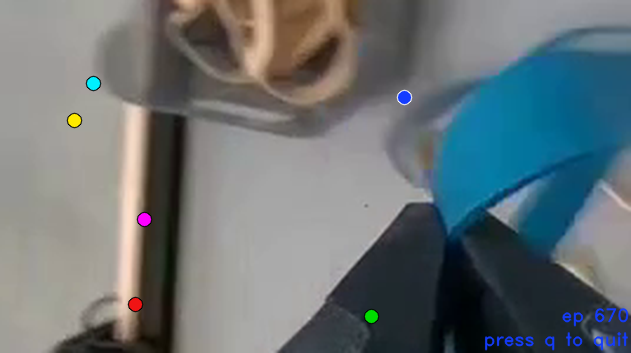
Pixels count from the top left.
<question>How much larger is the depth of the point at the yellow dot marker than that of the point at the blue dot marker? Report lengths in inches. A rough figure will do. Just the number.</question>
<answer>50</answer>
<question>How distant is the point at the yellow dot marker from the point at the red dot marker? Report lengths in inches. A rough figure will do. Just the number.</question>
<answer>49</answer>
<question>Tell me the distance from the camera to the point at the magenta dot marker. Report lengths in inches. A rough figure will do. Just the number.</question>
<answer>18</answer>
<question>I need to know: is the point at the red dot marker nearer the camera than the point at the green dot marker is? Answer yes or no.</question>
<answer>No</answer>
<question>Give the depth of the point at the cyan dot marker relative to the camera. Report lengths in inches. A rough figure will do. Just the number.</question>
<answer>63</answer>
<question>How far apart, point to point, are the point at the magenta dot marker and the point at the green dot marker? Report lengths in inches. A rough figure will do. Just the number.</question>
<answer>16</answer>
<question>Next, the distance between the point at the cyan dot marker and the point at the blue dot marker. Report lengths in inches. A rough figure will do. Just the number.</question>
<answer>52</answer>
